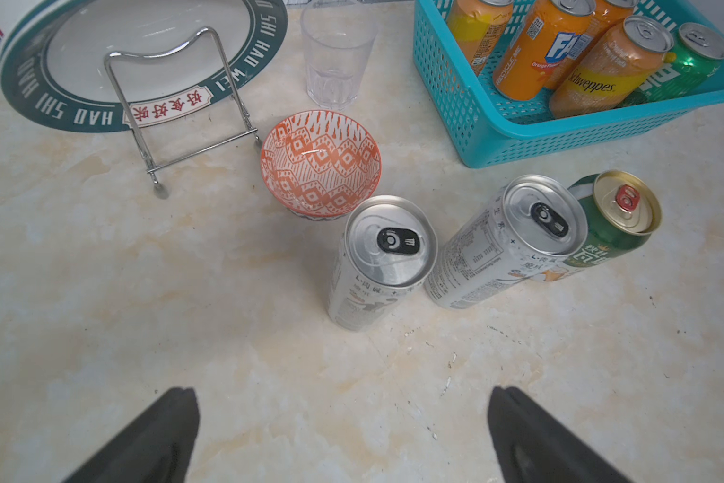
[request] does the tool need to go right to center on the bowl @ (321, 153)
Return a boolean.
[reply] False
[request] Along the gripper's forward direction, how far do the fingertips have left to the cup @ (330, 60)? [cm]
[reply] Around 30.1 cm forward.
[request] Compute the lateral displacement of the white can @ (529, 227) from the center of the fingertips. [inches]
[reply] Probably 4.7 in right.
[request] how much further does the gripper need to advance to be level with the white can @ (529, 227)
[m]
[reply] Roughly 0.107 m ahead of the tips.
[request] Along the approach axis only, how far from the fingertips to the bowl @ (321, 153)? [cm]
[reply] Roughly 27.6 cm ahead of the tips.
